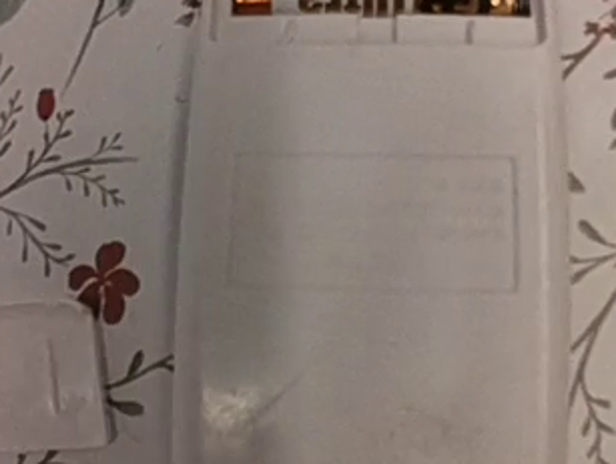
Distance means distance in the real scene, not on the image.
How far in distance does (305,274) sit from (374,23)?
3.6 centimetres

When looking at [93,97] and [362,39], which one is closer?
[362,39]

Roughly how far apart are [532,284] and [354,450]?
0.101 ft

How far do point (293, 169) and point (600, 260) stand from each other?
0.271 ft

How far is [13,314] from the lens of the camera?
0.509 ft

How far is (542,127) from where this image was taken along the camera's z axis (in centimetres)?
8.7

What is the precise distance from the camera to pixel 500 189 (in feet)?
0.282

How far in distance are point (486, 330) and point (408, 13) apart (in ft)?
0.151

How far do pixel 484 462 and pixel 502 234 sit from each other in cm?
2.9

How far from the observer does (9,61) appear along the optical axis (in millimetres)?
165

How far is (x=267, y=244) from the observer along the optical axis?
0.289 ft

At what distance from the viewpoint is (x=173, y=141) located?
15.5 centimetres

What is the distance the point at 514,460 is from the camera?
0.264 ft

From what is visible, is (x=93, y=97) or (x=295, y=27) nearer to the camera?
(x=295, y=27)

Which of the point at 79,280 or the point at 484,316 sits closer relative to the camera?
the point at 484,316

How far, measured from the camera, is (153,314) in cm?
15.0

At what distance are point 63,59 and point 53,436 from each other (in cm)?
9.2

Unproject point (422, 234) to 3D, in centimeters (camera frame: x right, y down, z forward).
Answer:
(1.4, 0.0, 8.6)

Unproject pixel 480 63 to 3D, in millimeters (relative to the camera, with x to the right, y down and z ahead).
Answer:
(23, -23, 89)

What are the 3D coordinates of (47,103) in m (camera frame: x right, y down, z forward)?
(-0.065, -0.032, 0.161)

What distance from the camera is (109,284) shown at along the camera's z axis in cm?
15.3
